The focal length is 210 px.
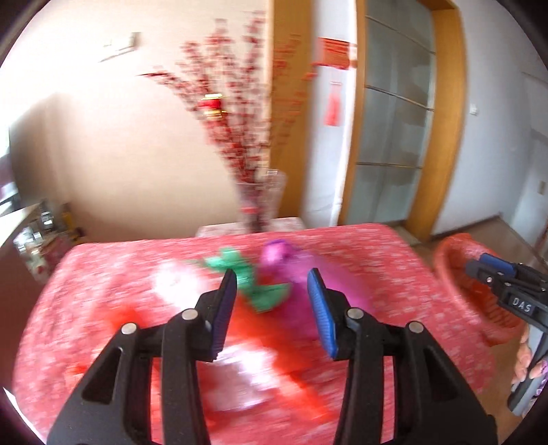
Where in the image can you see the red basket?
(459, 274)

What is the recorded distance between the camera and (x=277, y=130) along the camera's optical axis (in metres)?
0.736

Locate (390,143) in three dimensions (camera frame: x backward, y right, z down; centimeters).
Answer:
(-122.2, 82.4, -55.7)

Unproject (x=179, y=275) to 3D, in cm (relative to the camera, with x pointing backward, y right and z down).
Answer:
(-18.7, -9.1, 5.1)

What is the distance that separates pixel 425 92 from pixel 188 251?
178.8cm

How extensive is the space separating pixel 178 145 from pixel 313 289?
77.6cm

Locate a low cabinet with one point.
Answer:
(12, 277)

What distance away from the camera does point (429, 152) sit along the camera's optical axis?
4.059ft

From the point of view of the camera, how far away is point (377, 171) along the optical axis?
4.337 ft

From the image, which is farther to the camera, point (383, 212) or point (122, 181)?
point (383, 212)

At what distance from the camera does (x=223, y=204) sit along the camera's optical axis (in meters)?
0.872

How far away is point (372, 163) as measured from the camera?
1.279m

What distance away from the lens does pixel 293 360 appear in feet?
0.475

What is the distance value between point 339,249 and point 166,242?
301 mm

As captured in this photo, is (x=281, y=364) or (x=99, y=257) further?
(x=99, y=257)

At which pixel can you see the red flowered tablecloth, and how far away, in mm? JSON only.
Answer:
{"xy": [103, 308], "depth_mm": 202}

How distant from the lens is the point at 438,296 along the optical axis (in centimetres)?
23.8

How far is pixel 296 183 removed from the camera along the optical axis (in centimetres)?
87.2

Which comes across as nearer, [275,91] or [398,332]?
[398,332]

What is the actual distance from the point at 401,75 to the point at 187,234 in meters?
1.632
